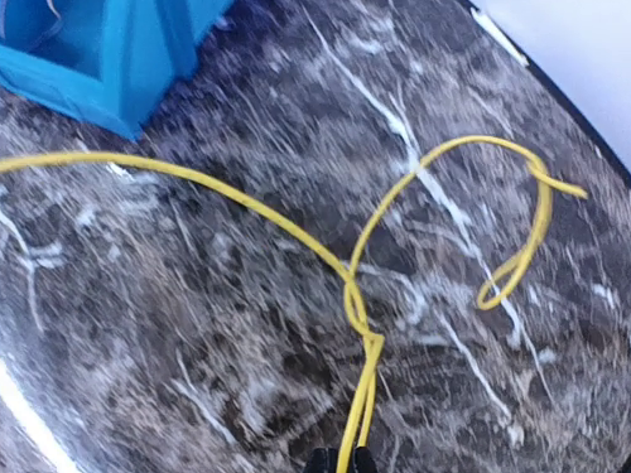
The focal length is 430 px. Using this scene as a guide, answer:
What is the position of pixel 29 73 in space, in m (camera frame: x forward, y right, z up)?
(0.202, -0.167, 0.094)

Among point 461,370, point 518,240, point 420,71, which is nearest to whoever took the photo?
point 461,370

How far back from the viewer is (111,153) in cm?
25.2

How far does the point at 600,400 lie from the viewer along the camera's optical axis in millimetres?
249

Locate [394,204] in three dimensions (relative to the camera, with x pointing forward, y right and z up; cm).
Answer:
(26.4, 4.9, 2.0)

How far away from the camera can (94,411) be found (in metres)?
0.215

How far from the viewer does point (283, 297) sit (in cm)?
24.4

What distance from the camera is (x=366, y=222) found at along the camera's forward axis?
0.259m

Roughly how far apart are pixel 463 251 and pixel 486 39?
181mm

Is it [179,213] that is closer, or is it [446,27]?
[179,213]

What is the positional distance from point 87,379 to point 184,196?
0.124m

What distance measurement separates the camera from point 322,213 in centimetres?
25.8

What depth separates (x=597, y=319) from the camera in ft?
0.861

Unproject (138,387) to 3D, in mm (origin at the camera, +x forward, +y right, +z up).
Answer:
(222, -102, -85)

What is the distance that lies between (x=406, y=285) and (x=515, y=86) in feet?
0.606

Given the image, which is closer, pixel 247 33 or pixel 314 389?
pixel 314 389

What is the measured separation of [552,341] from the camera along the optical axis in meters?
0.255

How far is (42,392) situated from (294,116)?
0.234 m

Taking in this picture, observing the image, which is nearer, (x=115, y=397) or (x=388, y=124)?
(x=115, y=397)

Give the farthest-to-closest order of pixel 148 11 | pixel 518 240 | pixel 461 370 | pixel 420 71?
pixel 420 71 > pixel 518 240 > pixel 461 370 > pixel 148 11

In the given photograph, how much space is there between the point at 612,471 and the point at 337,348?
0.777 ft

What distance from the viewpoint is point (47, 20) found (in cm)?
25.9

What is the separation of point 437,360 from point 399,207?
0.096m
